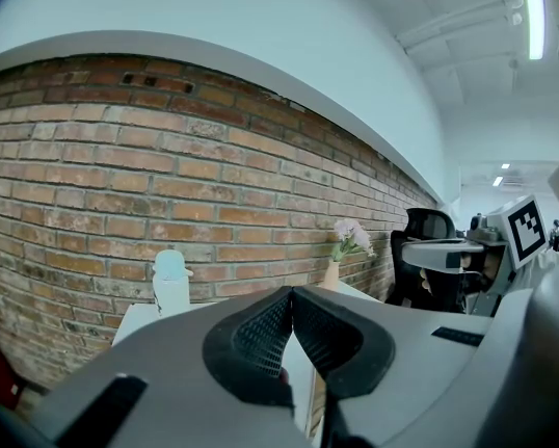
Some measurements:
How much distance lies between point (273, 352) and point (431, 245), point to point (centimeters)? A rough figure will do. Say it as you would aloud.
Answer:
Eighteen centimetres.
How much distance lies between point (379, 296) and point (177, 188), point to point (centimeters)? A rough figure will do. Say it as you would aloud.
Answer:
One hundred thirty-six centimetres.
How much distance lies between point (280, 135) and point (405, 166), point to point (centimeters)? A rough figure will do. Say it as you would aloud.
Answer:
Eighty-six centimetres.
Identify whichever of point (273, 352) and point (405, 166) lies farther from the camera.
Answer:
Point (405, 166).
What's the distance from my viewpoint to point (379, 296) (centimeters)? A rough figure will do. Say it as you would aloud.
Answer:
One hundred one centimetres.
